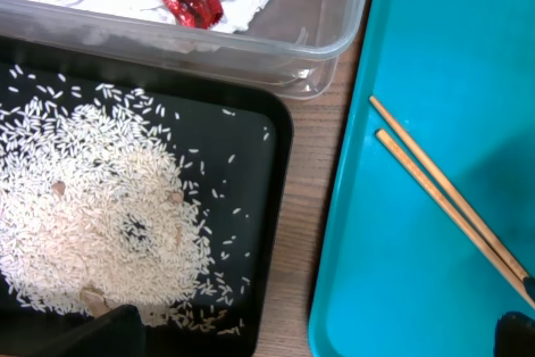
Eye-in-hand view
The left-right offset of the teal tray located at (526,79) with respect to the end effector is 16.2 centimeters right.
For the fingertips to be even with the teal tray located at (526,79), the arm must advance 23.0 centimeters.
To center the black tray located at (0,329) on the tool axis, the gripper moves 21.8 centimeters left and 11.9 centimeters down.
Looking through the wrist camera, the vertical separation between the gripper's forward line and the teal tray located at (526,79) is 2.8 centimeters up.
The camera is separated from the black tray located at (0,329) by 24.9 centimeters.
